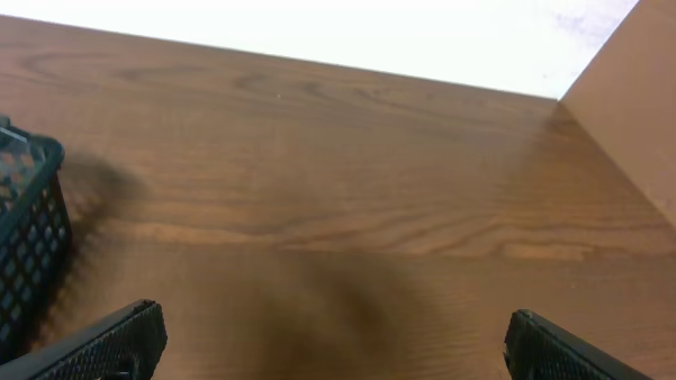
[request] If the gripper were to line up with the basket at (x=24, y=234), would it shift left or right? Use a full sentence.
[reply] To grasp the basket at (x=24, y=234), the jaws have to slide left.
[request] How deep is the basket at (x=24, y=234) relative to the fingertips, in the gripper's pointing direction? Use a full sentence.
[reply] The gripper's remaining advance to be level with the basket at (x=24, y=234) is 0.112 meters.
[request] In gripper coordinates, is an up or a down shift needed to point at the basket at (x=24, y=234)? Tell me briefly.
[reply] Shift down.
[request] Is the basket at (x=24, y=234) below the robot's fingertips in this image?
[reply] No.
